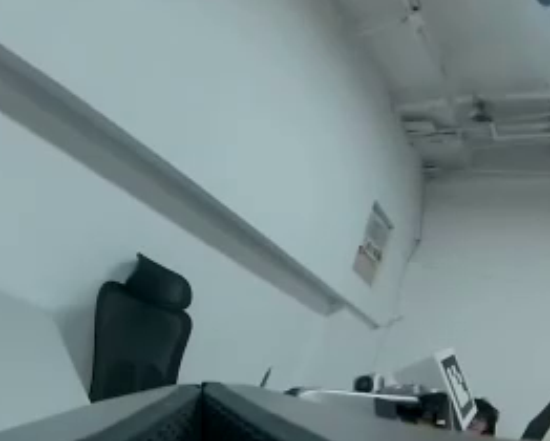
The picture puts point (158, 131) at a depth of 1.0 m.
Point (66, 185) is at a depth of 0.9 m.
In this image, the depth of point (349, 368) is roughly 2.3 m.
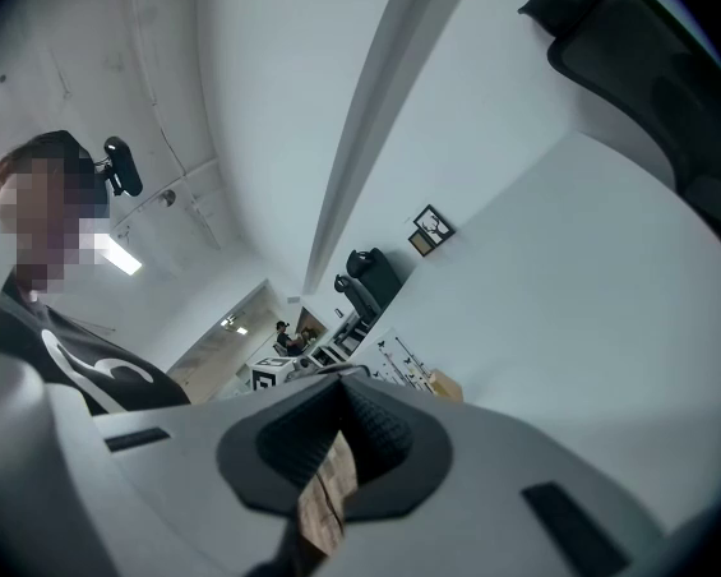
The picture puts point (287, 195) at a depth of 1.3 m.
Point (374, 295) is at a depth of 1.5 m.
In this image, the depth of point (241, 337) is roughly 4.3 m.
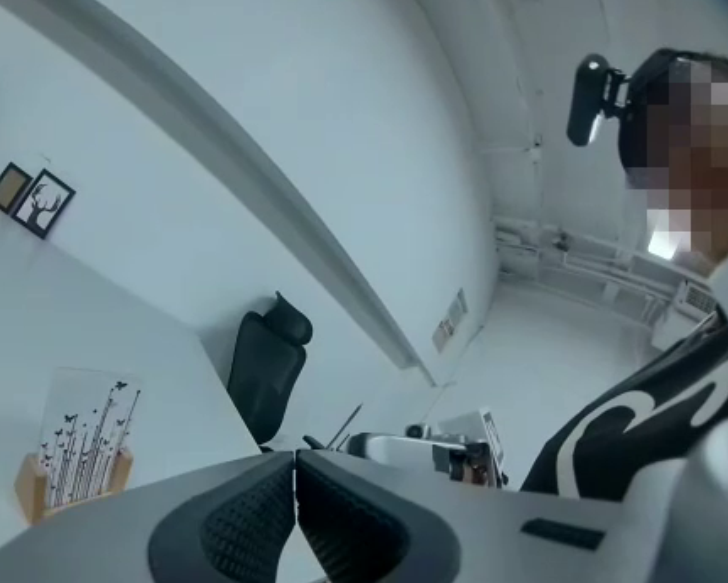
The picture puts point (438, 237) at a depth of 1.7 m.
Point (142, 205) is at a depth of 0.7 m.
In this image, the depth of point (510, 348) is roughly 2.4 m.
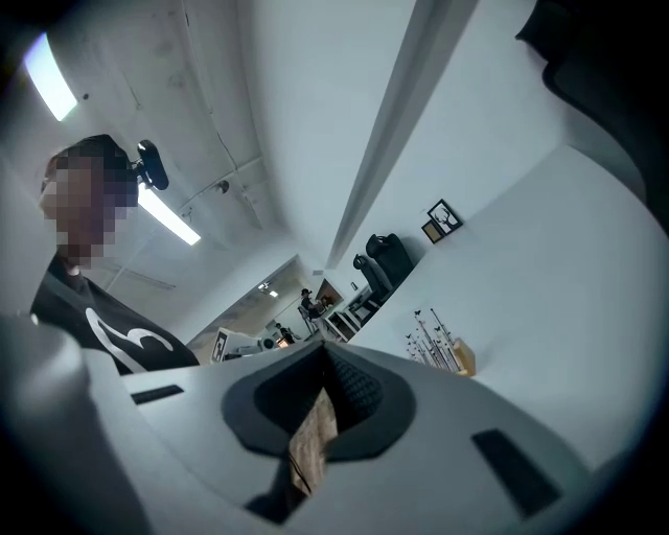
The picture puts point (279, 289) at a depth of 4.7 m.
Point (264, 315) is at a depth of 4.4 m.
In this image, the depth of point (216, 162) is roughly 1.6 m.
